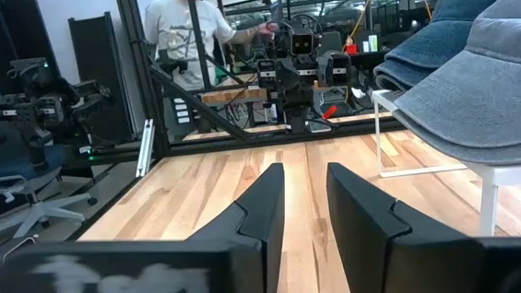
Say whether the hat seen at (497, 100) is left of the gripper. Nope.
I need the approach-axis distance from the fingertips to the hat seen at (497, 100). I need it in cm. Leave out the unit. 10.3
